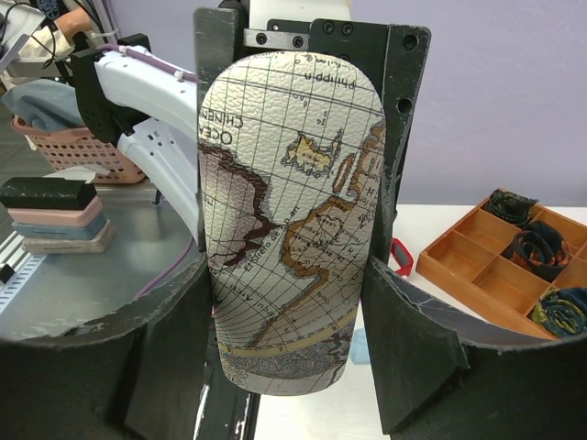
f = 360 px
Euclidean the point at (557,417)–the map-print case at pixel (289,165) (inches)	3.2
depth at the point at (557,417) (inches)	1.8
camera range to the map-print case at pixel (289,165) (inches)	4.2
